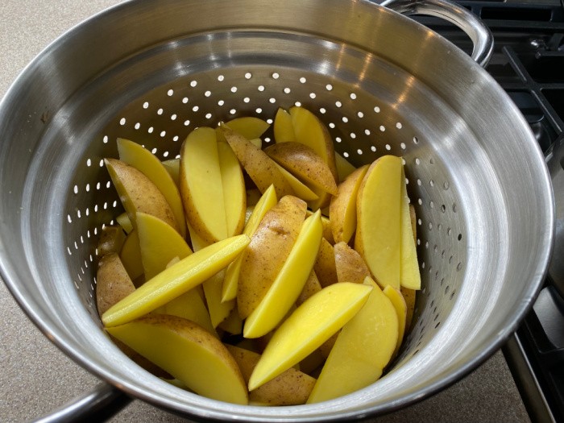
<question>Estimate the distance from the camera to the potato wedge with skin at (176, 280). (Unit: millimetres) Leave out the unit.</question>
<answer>398</answer>
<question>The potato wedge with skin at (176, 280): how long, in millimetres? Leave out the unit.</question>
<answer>88</answer>
